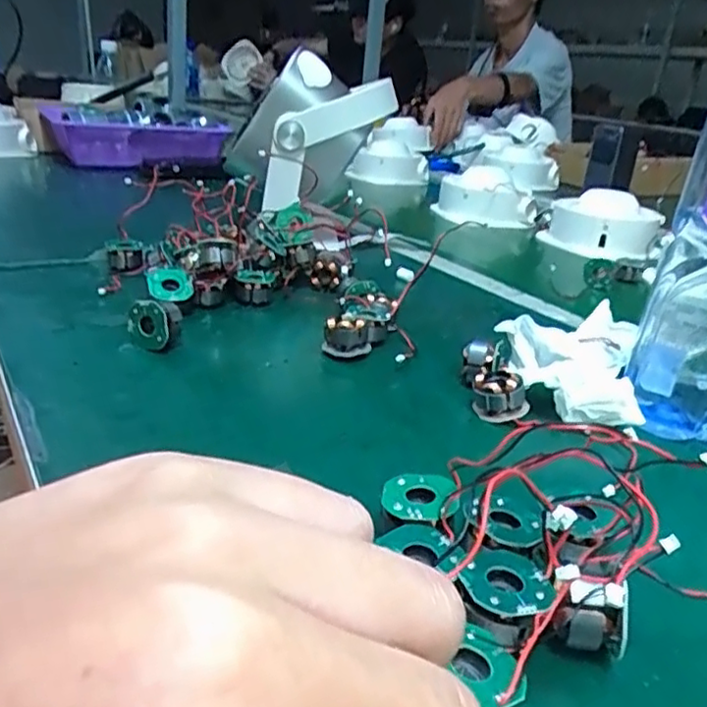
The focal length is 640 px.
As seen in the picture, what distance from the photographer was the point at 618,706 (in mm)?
198

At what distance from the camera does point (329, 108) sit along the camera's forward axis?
55.9 cm

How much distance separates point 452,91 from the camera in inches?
51.79

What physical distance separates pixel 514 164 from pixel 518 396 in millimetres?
874

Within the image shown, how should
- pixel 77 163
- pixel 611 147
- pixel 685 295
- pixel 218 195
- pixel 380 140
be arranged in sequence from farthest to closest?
pixel 380 140 → pixel 77 163 → pixel 611 147 → pixel 218 195 → pixel 685 295

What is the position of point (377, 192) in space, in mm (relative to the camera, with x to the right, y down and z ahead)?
(42, -283, 1122)

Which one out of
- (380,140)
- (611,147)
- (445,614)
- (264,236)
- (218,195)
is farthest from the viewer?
(380,140)

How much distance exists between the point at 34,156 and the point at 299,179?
0.62 metres

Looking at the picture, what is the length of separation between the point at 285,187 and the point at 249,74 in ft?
4.81

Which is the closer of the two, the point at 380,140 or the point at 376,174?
the point at 376,174

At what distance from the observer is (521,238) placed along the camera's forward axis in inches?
34.23

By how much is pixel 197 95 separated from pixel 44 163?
109.5 centimetres

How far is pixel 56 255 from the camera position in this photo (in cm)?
56.4

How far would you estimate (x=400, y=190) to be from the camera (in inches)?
44.40

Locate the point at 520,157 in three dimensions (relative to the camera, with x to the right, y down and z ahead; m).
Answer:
(0.302, -0.353, 1.149)

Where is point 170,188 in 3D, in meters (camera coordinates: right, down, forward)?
(-0.177, -0.160, 0.615)

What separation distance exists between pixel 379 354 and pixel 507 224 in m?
0.52

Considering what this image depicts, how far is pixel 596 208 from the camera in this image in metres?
0.79

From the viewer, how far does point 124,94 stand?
1.19 meters

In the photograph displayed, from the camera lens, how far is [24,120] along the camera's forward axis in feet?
3.57

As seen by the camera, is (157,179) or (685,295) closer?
(685,295)

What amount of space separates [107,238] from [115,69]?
822mm
